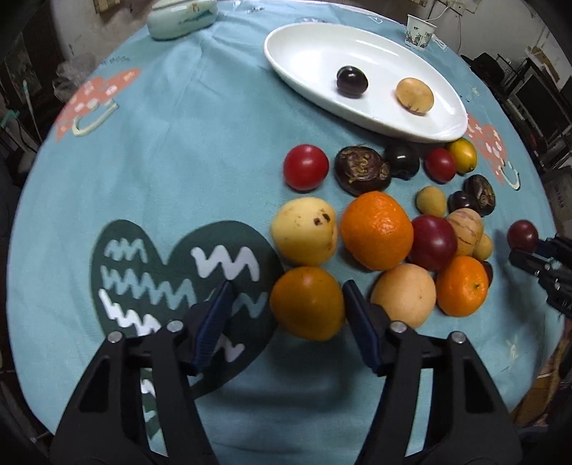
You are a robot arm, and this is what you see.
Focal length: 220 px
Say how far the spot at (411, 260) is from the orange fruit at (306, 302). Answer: 81 millimeters.
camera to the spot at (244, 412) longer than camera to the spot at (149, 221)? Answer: No.
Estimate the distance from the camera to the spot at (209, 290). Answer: 120 millimeters.
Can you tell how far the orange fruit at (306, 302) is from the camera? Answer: 95 millimeters.
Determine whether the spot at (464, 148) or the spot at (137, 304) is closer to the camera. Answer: The spot at (137, 304).
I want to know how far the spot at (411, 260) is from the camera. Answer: 127 millimeters.
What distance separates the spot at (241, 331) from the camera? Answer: 114 millimeters.
